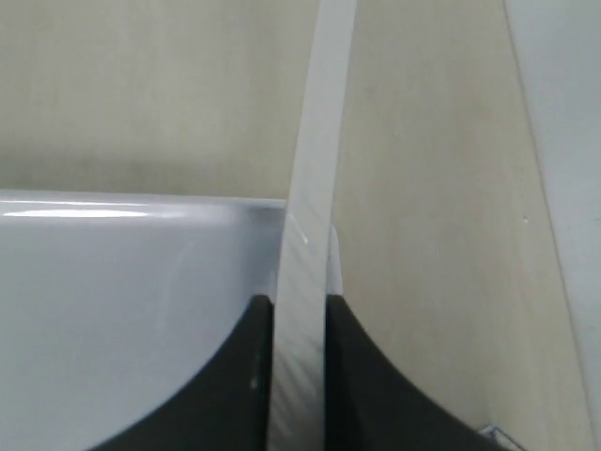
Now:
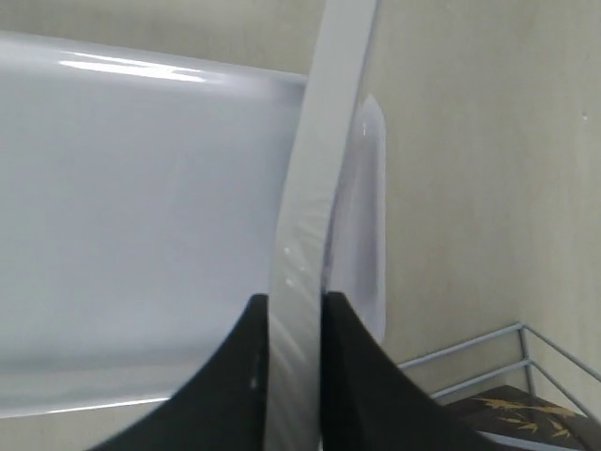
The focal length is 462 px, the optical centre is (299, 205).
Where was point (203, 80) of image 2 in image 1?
[178, 213]
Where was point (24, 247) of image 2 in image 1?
out of view
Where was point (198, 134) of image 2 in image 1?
[174, 264]
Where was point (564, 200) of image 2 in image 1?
[517, 298]
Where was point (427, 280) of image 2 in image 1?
hidden
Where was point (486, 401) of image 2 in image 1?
out of view
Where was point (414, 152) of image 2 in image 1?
[376, 264]
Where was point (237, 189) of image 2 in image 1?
[211, 313]
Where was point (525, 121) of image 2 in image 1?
[472, 228]
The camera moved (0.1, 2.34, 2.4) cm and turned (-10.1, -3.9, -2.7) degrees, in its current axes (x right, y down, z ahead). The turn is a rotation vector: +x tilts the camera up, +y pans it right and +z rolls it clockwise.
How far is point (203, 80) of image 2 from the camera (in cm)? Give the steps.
Same point in image 1: (178, 213)
Lens distortion: small
Corrected for the turn = (178, 213) rotated by (10.1, 3.9, 2.7) degrees = (211, 126)
Disparity in y = 126 - 80 = 46 px
Pixels from centre = 126 - 205 = -79 px
Depth = (focal length × move down - pixels from centre × move ahead) / disparity = (462 × 2.34 - (-79) × 2.4) / 46 = (1081.08 - (-189.6)) / 46 = 1270.68 / 46 = 27.6 cm
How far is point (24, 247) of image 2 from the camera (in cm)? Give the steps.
Same point in image 1: out of view, so can't triangulate
Depth ≈ 23.9 cm
